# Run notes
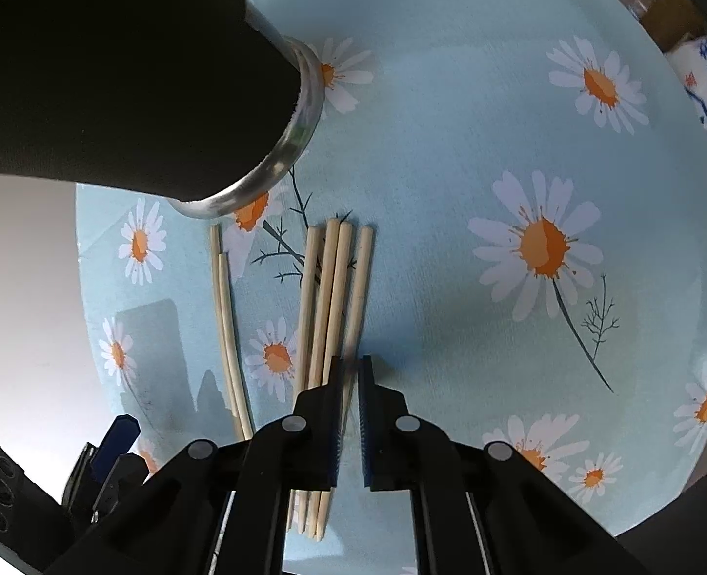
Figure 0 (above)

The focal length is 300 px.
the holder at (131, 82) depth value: 5.0 cm.
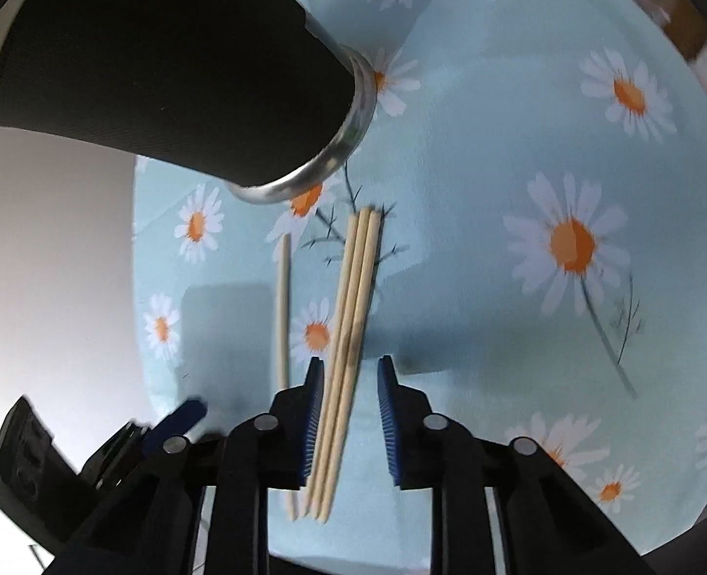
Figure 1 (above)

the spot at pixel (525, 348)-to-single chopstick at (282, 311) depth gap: 5.1 cm.
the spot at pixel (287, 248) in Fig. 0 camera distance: 13.3 cm.
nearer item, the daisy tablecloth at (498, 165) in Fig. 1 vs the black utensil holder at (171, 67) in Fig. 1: The black utensil holder.
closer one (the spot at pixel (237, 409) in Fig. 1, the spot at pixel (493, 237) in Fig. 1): The spot at pixel (493, 237) in Fig. 1.
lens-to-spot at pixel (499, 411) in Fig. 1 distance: 11.3 cm.
